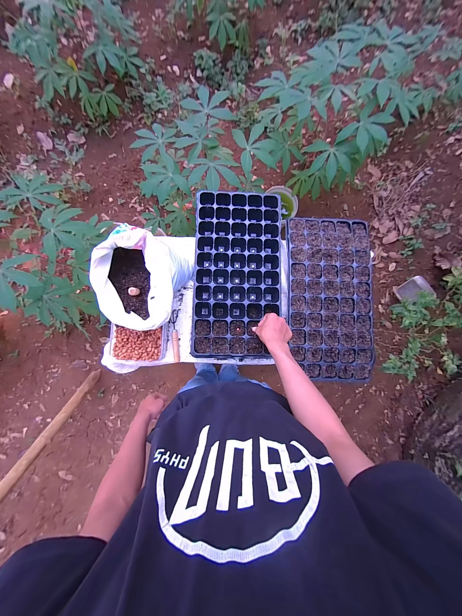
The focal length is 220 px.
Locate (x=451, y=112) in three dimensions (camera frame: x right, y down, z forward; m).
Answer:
(1.475, -1.305, 1.505)

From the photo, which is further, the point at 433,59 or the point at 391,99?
the point at 433,59

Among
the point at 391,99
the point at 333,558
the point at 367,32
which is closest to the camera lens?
the point at 333,558

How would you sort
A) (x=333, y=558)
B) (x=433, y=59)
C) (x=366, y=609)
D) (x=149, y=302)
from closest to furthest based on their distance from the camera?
1. (x=366, y=609)
2. (x=333, y=558)
3. (x=149, y=302)
4. (x=433, y=59)

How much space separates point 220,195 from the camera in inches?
29.10

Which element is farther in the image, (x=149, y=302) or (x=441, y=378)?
(x=441, y=378)

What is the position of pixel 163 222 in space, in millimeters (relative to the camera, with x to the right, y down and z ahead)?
(-346, -435, 1150)

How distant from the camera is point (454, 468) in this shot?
1.313 m

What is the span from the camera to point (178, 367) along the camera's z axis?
1.420 meters

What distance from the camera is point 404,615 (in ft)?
0.458

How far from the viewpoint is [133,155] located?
1449 millimetres

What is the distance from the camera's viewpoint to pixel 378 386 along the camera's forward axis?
1.638 metres

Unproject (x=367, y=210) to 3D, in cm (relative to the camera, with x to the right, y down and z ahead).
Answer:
(92.9, -66.2, 152.6)

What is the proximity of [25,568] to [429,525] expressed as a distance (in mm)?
383

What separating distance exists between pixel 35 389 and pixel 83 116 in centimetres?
171.3

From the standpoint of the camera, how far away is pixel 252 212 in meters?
0.727

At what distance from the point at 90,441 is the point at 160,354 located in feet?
3.701

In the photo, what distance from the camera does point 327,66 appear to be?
2.769 ft

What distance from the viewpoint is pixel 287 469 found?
27.1cm

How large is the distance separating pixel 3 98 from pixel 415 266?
287.1 centimetres

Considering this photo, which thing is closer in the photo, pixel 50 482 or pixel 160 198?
pixel 160 198

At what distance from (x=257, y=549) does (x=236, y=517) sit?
0.032 m

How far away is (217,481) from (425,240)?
1882 mm
